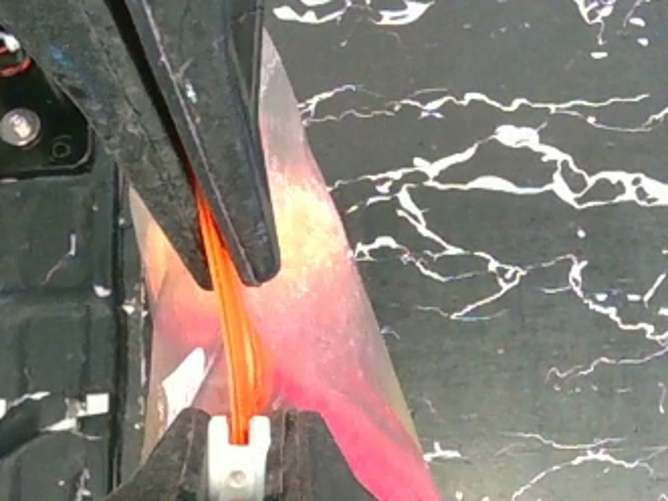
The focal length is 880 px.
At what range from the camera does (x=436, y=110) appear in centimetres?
44.1

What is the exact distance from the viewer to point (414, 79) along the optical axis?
0.45m

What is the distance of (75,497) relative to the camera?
37.2 centimetres

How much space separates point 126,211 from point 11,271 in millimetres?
62

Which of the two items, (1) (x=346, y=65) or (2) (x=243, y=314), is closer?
(2) (x=243, y=314)

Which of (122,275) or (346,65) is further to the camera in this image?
(346,65)

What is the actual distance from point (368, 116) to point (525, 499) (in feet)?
0.65

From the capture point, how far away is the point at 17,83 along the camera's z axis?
0.44m

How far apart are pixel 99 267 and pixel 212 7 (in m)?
0.31

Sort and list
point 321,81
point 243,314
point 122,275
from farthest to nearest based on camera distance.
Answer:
1. point 321,81
2. point 122,275
3. point 243,314

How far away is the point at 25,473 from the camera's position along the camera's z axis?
0.38 m

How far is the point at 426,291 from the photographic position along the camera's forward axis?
40.6cm

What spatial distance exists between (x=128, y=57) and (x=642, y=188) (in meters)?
0.35

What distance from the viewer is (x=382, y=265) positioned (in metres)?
0.41

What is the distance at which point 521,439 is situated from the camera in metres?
0.38

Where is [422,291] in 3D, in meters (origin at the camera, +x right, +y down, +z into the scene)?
(0.040, 0.020, 0.406)

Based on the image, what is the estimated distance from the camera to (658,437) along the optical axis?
38.3cm

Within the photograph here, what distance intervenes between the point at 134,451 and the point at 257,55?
291 millimetres

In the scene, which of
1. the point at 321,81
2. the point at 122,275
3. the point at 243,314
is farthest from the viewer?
the point at 321,81

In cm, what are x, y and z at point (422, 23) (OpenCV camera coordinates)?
(4.5, -11.5, 45.9)

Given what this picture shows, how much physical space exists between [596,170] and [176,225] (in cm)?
33.1

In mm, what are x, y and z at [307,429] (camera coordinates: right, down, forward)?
(-4, 26, 127)

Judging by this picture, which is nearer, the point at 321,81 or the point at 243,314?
the point at 243,314
